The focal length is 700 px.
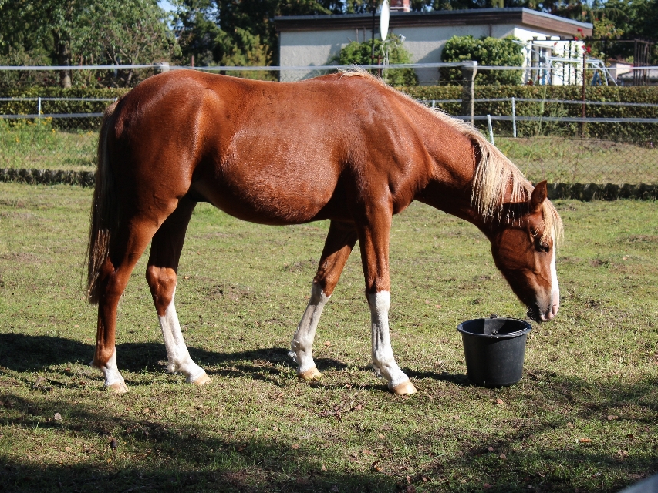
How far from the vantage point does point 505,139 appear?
13.2 metres

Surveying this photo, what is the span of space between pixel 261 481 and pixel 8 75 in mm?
24922

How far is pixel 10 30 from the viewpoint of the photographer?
2283 cm

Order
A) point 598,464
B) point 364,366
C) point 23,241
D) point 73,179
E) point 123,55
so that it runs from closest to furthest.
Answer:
point 598,464, point 364,366, point 23,241, point 73,179, point 123,55

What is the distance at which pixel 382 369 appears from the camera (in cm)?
427

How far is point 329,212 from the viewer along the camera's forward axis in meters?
4.33

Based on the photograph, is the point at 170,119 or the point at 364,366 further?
the point at 364,366

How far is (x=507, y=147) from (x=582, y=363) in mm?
8668

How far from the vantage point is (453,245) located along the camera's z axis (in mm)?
8620

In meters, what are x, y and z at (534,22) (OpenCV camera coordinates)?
(7.31, -7.95, 24.67)

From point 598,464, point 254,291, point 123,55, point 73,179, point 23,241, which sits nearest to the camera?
point 598,464

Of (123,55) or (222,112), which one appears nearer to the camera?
(222,112)

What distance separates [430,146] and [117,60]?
80.6 ft

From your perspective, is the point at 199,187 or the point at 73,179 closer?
the point at 199,187

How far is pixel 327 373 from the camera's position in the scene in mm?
4661

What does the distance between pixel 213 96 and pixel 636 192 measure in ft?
28.6

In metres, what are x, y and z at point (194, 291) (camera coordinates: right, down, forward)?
(-1.25, 0.42, 6.49)

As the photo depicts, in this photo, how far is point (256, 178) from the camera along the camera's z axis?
4.03m

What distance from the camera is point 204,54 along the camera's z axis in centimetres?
4095

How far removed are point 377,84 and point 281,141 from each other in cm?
80

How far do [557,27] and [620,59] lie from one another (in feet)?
79.3

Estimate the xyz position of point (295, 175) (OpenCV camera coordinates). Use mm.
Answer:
(-193, -417, 4077)

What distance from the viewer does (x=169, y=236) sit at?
443 cm
